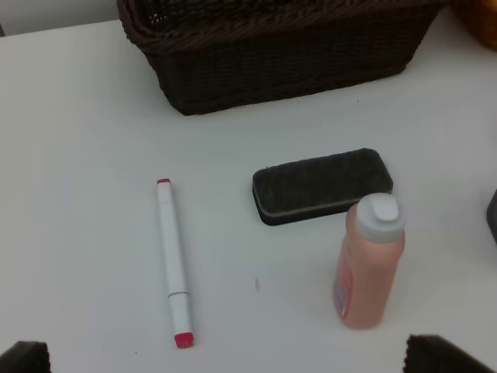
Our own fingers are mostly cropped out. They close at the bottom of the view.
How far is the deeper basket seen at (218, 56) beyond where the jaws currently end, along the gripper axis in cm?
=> Around 39 centimetres.
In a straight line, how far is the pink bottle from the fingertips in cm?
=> Around 22 centimetres.
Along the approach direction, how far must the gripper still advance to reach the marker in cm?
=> Around 25 centimetres.
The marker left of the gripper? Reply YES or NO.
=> YES.
